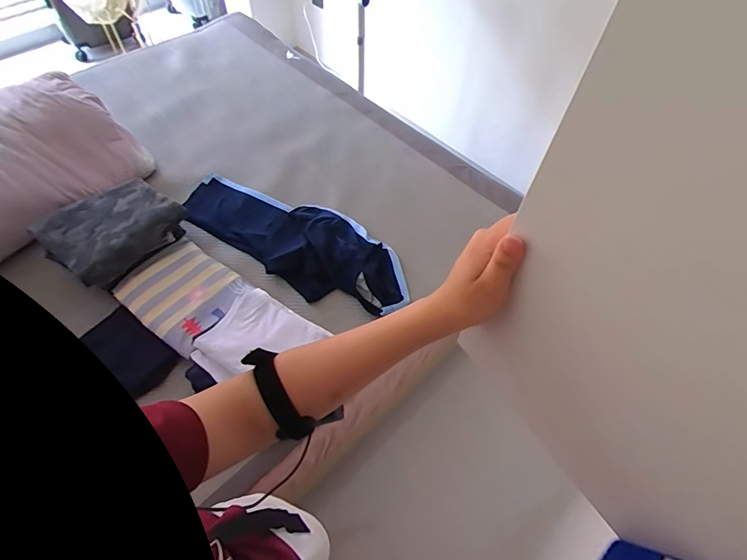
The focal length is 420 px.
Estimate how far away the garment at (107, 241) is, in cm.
115.8
